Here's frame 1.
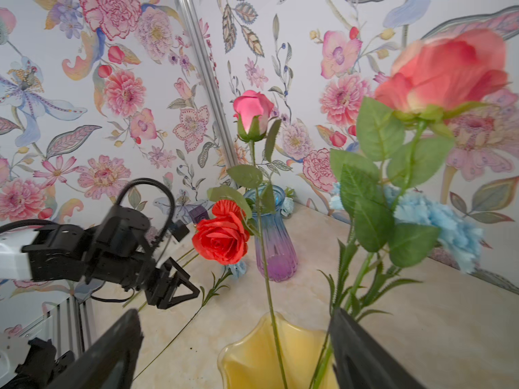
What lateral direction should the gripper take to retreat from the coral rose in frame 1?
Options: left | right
left
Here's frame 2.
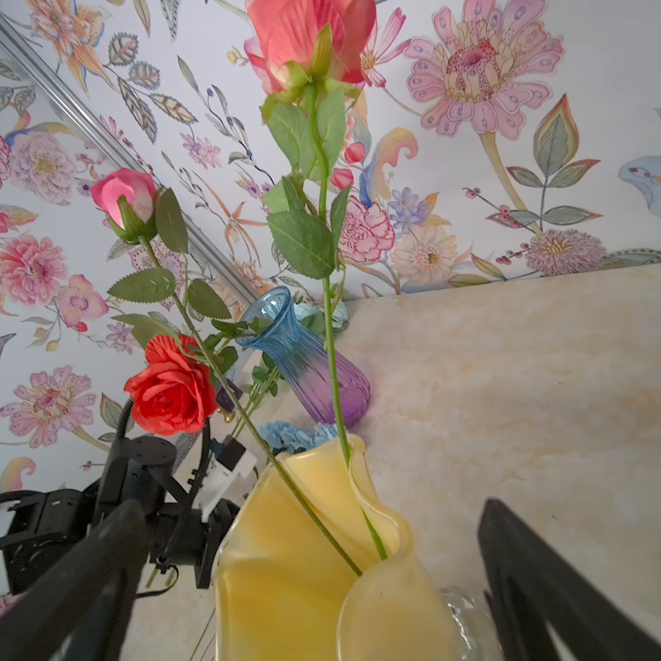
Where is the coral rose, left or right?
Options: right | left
left
